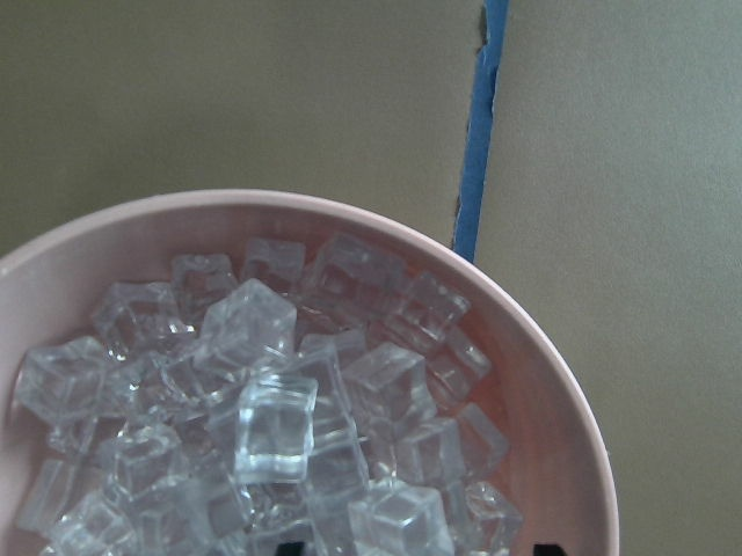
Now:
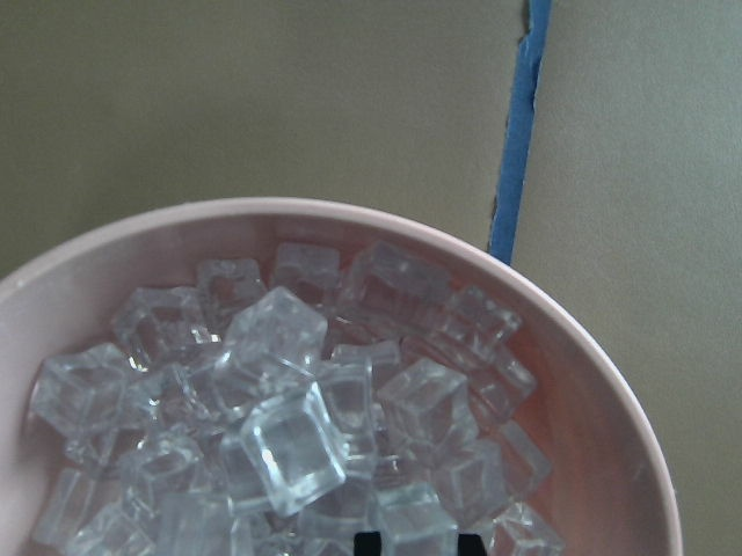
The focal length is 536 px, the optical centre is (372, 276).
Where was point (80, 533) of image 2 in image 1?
[63, 518]
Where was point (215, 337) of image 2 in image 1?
[190, 328]
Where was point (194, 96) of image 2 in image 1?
[171, 103]
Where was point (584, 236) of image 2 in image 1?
[542, 233]
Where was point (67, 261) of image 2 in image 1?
[48, 250]
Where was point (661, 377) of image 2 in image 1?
[618, 365]
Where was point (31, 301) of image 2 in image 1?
[15, 290]
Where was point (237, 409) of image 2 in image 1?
[215, 394]
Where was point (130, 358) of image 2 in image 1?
[109, 351]
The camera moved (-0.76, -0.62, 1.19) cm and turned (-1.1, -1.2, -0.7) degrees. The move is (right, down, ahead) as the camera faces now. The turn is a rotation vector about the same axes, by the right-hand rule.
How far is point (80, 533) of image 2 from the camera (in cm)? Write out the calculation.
In image 1: (63, 518)
Lens distortion: small
With the camera's turn undone = (63, 518) rotated by (1.1, 1.2, 0.7) degrees = (77, 499)
Disparity in y = 499 - 533 = -34 px
Pixels from centre = 499 - 276 = 223 px
Depth = (focal length * move down - pixels from centre * move ahead) / disparity = (536 * (-0.62) - 223 * 1.19) / (-34) = (-332.32 - 265.37) / (-34) = -597.69 / (-34) = 17.6 cm
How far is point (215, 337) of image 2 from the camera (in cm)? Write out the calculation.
In image 1: (190, 328)
Lens distortion: small
With the camera's turn undone = (190, 328) rotated by (1.1, 1.2, 0.7) degrees = (202, 315)
Disparity in y = 315 - 337 = -22 px
Pixels from centre = 315 - 276 = 39 px
Depth = (focal length * move down - pixels from centre * move ahead) / disparity = (536 * (-0.62) - 39 * 1.19) / (-22) = (-332.32 - 46.41) / (-22) = -378.73 / (-22) = 17.2 cm
